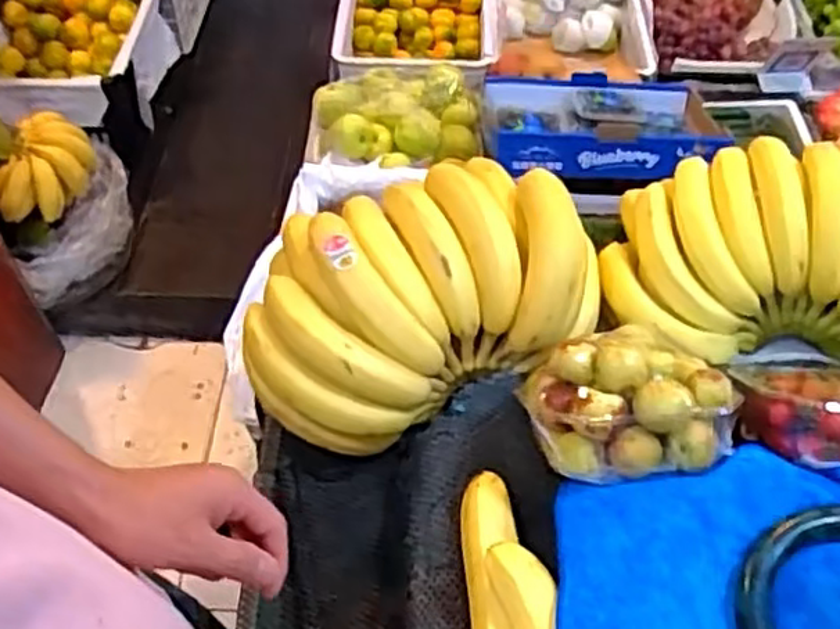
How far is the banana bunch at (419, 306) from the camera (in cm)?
74.3
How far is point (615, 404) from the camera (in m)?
0.57
